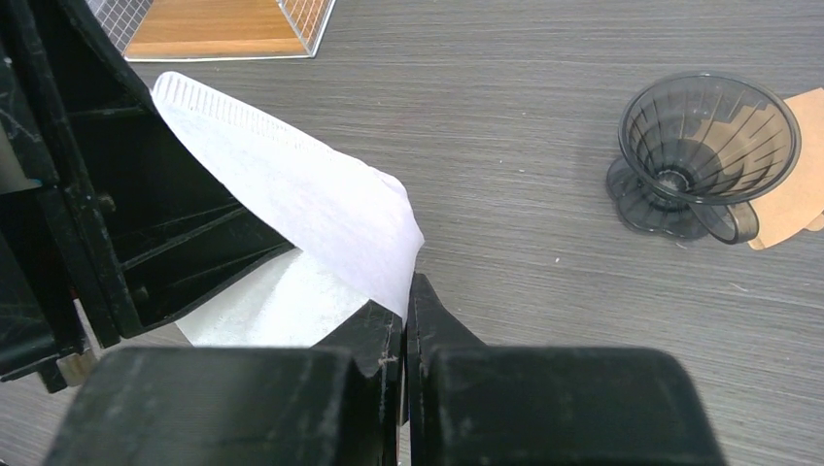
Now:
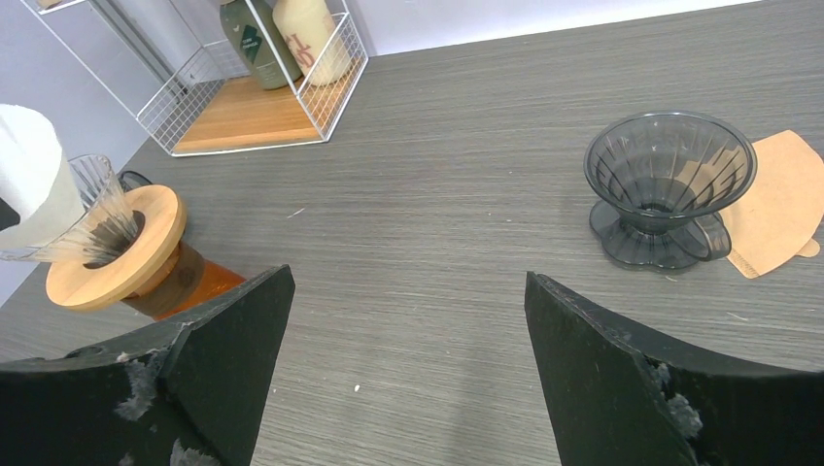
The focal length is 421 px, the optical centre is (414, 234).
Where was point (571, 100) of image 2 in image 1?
[594, 28]
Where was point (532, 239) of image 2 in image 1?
[545, 193]
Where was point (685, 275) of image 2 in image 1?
[695, 242]
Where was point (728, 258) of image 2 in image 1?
hidden
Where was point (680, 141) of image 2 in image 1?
[719, 106]
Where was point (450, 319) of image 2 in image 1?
[460, 276]
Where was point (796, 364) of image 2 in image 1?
[784, 335]
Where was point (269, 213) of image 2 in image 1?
hidden
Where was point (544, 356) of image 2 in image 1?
on the gripper
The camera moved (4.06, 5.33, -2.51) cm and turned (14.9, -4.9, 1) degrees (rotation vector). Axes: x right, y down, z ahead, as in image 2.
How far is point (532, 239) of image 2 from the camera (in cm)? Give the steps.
In image 1: (545, 193)
Lens distortion: small
Corrected for the turn = (545, 193) rotated by (-14.9, 4.9, -1) degrees = (587, 301)
Shift in y = 301 − 239 = 62 px
Pixels from centre = 301 − 234 = 67 px
Depth = (focal length × move down − pixels from centre × move ahead) / shift = (421 × 5.33 − 67 × (-2.51)) / 62 = (2243.93 − (-168.17)) / 62 = 2412.1 / 62 = 38.9 cm
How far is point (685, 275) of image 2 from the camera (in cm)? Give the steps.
In image 1: (695, 242)
Lens distortion: small
Corrected for the turn = (695, 242) rotated by (-14.9, 4.9, -1) degrees = (764, 353)
Shift in x = 764 − 685 = 79 px
Pixels from centre = 764 − 414 = 350 px
Depth = (focal length × move right − pixels from centre × move ahead) / shift = (421 × 4.06 − 350 × (-2.51)) / 79 = (1709.26 − (-878.5)) / 79 = 2587.76 / 79 = 32.8 cm
